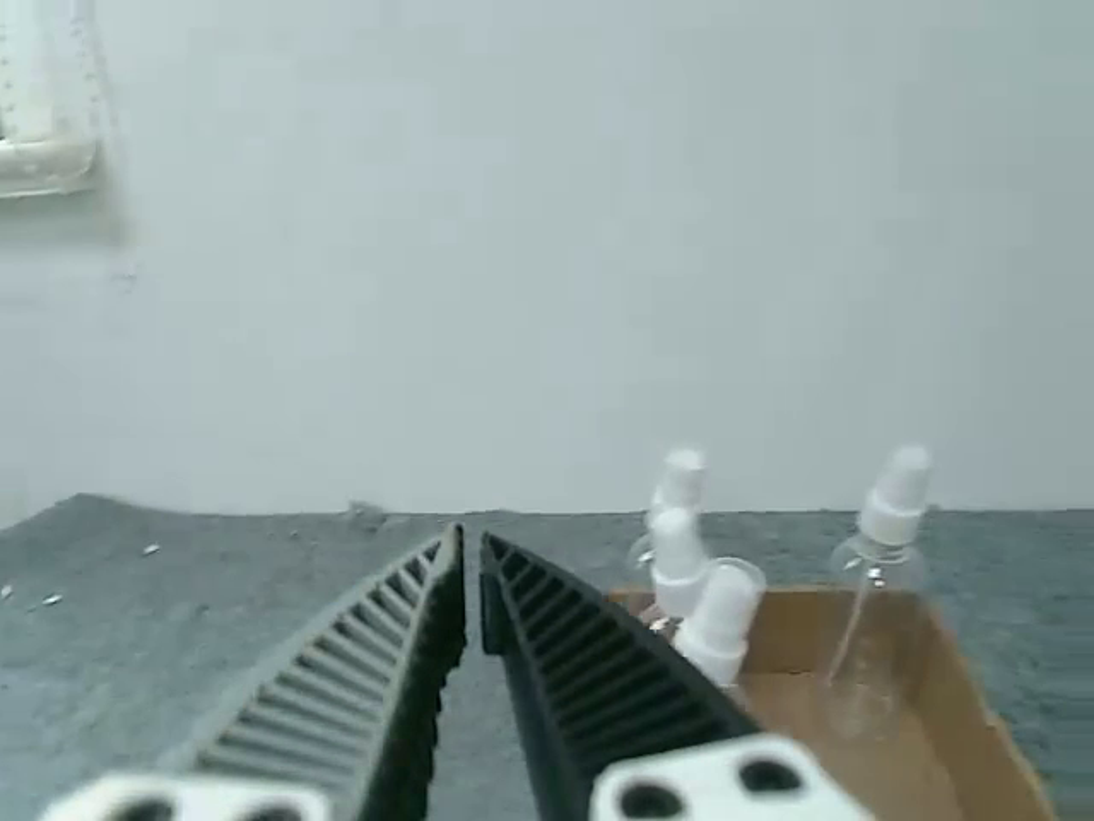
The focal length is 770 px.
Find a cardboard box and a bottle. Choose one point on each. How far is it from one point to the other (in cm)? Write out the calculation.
Cardboard box: at (947, 765), depth: about 37.1 cm
Bottle: at (879, 568), depth: about 38.1 cm
Offset across the image: about 9.7 cm
Depth offset = 38.1 - 37.1 = 1.0 cm
Distance = sqrt(offset across the image^2 + depth offset^2) = sqrt(9.7^2 + 1.0^2) = 9.8 cm
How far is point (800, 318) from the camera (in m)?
0.540
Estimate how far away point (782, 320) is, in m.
0.544
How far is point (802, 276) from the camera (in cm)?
52.6
